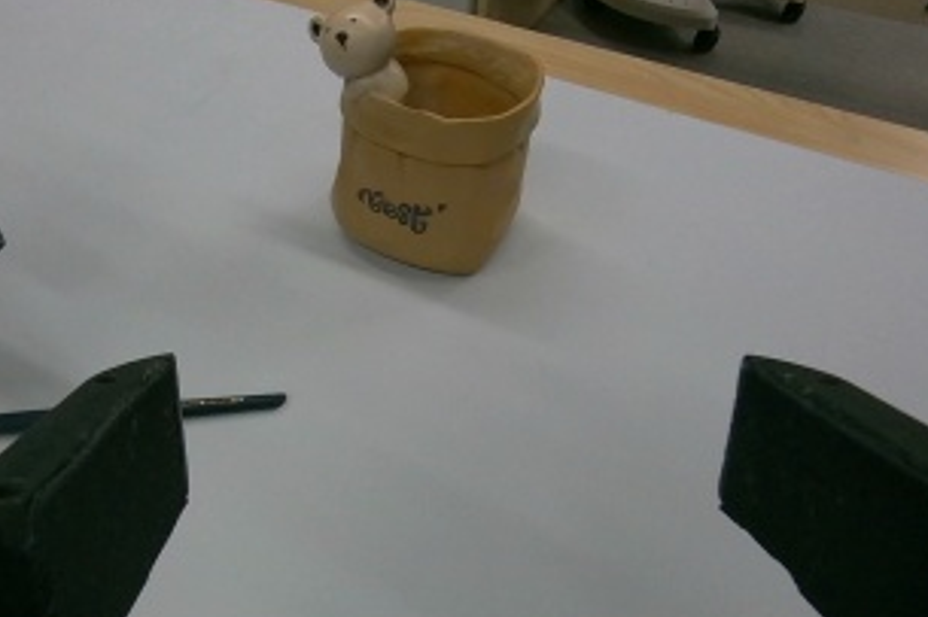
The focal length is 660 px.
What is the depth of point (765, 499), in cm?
9.0
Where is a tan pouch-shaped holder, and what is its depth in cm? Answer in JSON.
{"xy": [439, 147], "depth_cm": 23.9}
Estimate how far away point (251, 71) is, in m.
0.402
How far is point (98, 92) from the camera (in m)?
0.387
